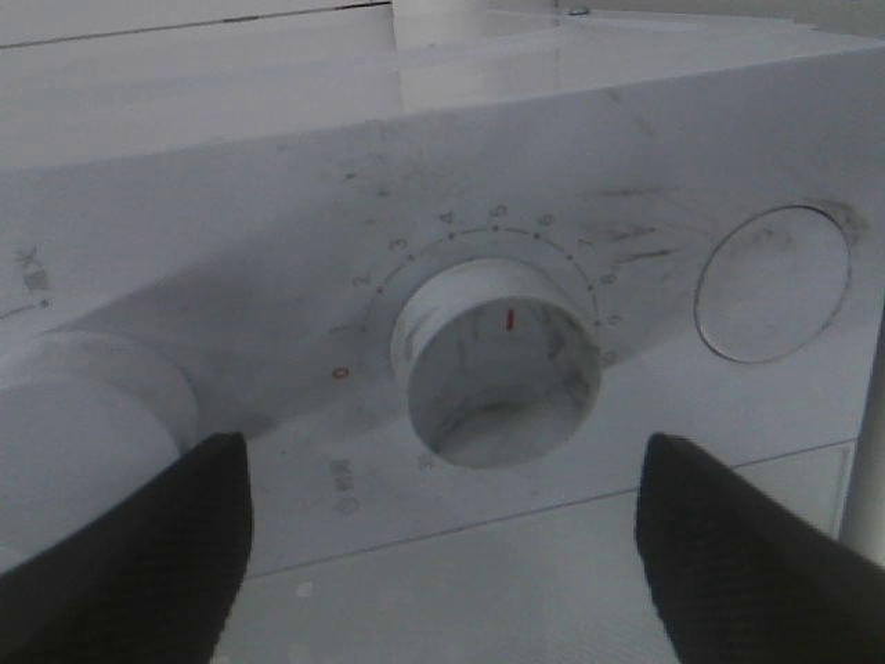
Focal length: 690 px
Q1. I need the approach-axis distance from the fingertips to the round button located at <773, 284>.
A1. 1.4 inches

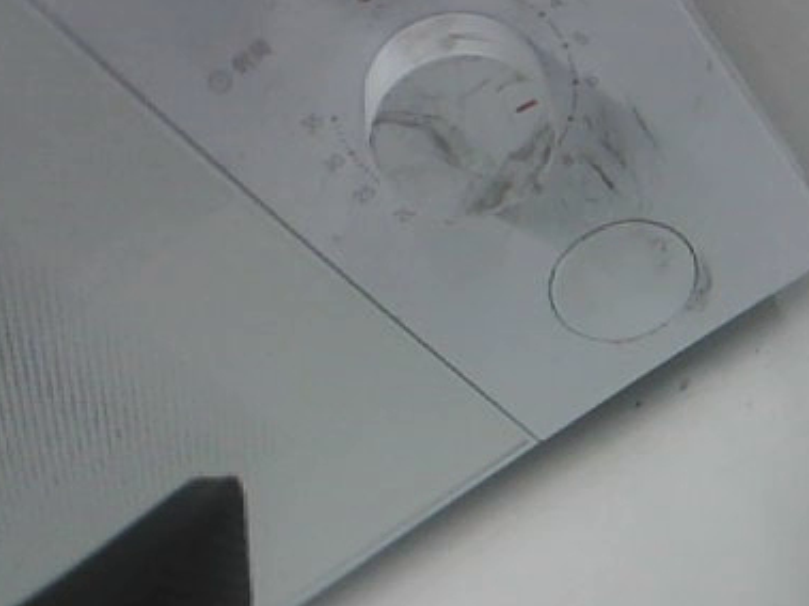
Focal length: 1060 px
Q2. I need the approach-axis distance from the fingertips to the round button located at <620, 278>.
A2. 5.2 inches

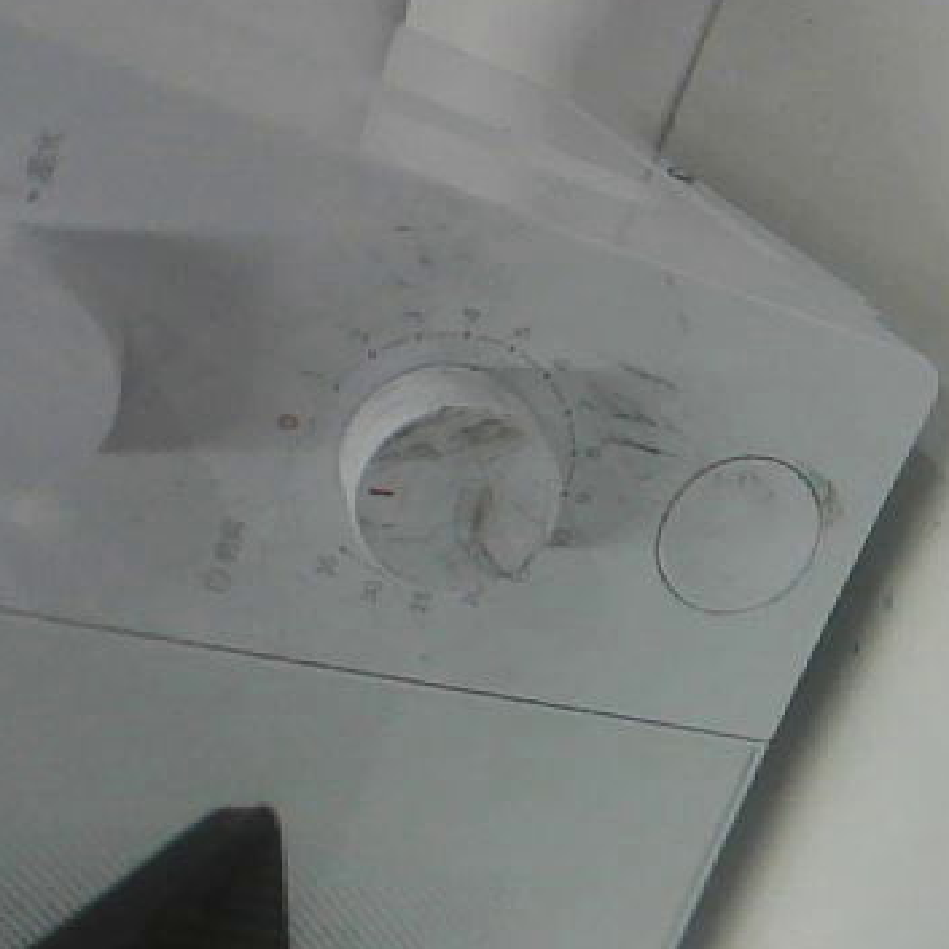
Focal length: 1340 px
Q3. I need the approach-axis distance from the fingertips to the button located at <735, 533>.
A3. 6.1 inches

